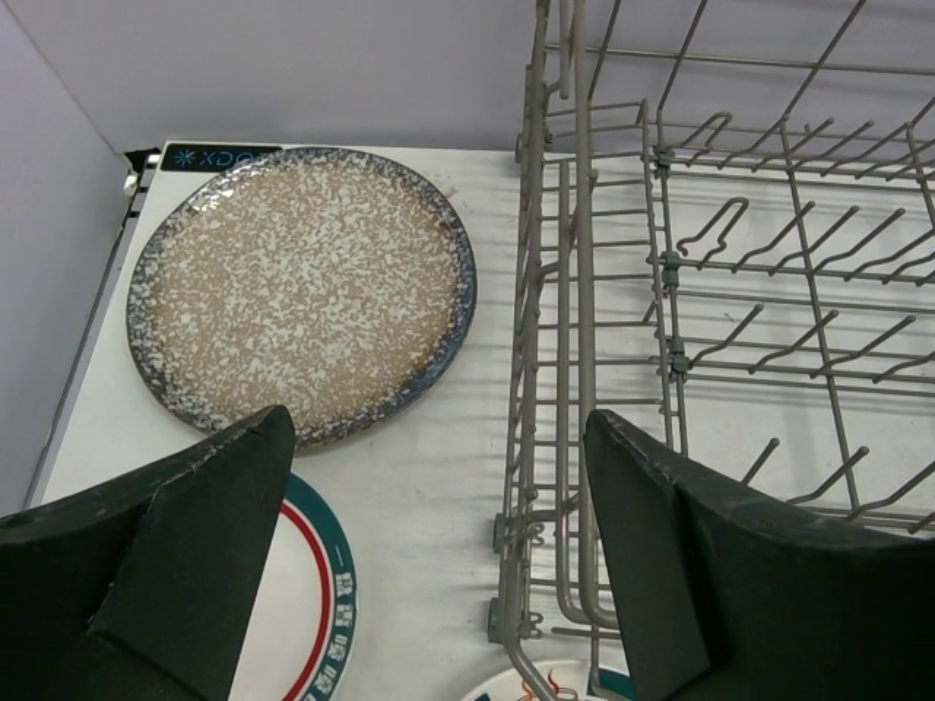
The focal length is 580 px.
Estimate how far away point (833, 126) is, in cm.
50.5
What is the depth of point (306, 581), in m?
0.368
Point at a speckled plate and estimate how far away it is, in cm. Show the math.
Position in the image: (307, 285)
Edge pixels: (137, 264), (469, 325)
Size in the image = √((469 − 137)² + (325 − 264)²) = 338 px
Physical size ≈ 27.2 cm
Distance from the camera = focal length × physical size ÷ size in the image = 580 × 27.2 ÷ 338 = 46.7 cm
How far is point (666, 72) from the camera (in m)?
0.468
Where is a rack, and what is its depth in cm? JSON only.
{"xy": [725, 270], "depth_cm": 47.2}
